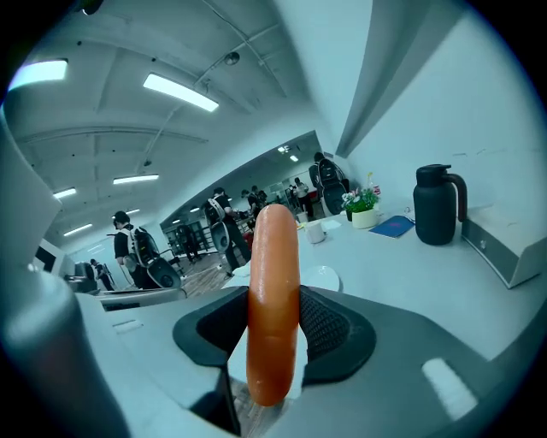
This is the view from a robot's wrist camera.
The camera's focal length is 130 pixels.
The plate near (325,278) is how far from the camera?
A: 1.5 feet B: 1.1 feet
B
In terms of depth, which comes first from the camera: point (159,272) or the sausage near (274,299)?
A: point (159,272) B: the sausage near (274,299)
B
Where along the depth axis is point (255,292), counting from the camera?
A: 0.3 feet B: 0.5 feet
A
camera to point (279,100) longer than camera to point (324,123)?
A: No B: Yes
B
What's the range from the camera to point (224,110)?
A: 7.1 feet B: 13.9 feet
A
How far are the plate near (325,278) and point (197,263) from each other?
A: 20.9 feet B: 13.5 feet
B
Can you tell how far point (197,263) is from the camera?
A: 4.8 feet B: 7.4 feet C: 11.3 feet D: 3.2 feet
C
